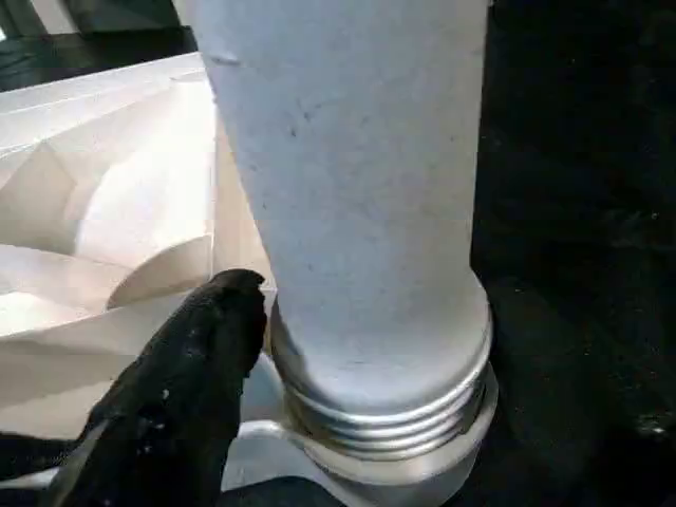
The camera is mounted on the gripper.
Operator: Estimate the true distance between pixel column 499, row 155 and pixel column 502, row 115.
Robot: The straight-line distance between pixel column 499, row 155 and pixel column 502, row 115 is 0.051 meters.
Operator: Which is at less depth: pixel column 492, row 463 or pixel column 499, row 155?
Robot: The nearer to the camera, of pixel column 492, row 463 and pixel column 499, row 155, is pixel column 492, row 463.
Operator: So how far is pixel column 503, row 476 from pixel column 662, row 339?
Robot: The estimated distance from pixel column 662, row 339 to pixel column 503, row 476 is 0.077 meters.
Operator: Between pixel column 492, row 273 and pixel column 502, row 115, which is nearer the lens?
Robot: Pixel column 502, row 115 and pixel column 492, row 273 differ in depth, and the closer of them is pixel column 492, row 273.
